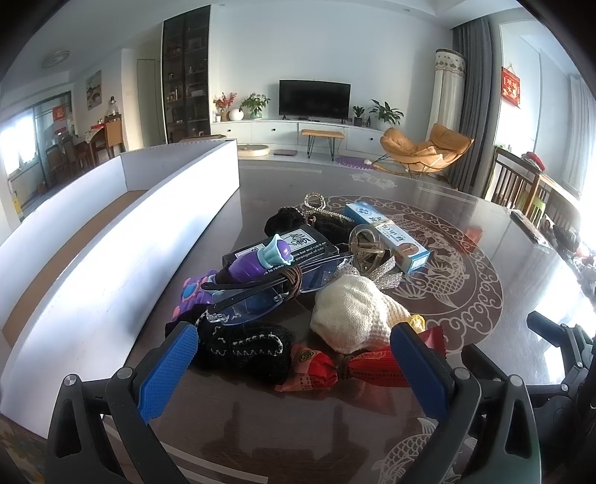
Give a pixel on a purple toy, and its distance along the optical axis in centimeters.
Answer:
(257, 261), 20.3 centimeters

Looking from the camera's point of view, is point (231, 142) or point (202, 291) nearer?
point (202, 291)

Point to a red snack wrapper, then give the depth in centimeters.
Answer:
(335, 369), 17.4 centimeters

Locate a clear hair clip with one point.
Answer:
(365, 250)

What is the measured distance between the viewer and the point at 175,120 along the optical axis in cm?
281.1

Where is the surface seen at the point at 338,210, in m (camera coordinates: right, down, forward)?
(0.082, -0.086, 0.408)

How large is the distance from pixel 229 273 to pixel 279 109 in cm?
324.8

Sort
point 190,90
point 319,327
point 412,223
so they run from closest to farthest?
point 319,327 → point 412,223 → point 190,90

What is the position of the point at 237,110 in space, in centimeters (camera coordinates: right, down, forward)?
(-78.8, -209.1, 270.6)

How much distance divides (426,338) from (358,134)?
310.4 cm

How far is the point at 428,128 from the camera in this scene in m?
2.462

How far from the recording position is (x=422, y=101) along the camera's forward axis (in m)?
2.328

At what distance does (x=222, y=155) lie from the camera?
1.275 ft

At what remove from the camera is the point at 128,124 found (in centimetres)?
291.1

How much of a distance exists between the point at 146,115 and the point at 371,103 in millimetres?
3838

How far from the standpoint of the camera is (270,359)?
0.165 meters

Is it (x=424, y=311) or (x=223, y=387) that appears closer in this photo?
(x=223, y=387)

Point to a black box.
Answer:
(316,249)

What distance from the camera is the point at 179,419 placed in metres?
0.143

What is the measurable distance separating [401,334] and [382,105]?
3.432 meters

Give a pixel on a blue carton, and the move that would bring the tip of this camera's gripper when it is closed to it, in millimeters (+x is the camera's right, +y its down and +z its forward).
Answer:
(387,235), offset (137, -69, 183)

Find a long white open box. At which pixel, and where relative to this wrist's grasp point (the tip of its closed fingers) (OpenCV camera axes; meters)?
[112,261], offset (-0.164, -0.032, 0.032)

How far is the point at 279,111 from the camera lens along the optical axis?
2731 mm
